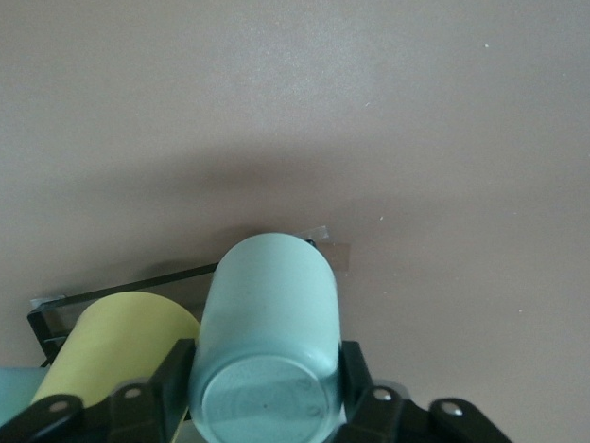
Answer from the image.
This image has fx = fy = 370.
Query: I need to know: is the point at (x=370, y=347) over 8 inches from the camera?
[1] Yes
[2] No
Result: [1] Yes
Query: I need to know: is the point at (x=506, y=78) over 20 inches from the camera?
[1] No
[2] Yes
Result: [1] No
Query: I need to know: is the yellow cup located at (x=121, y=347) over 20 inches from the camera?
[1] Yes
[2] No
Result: [2] No
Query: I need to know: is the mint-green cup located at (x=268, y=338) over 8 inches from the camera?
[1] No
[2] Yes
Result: [1] No
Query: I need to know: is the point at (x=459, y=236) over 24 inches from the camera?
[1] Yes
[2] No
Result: [2] No
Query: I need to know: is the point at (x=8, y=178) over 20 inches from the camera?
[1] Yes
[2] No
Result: [2] No
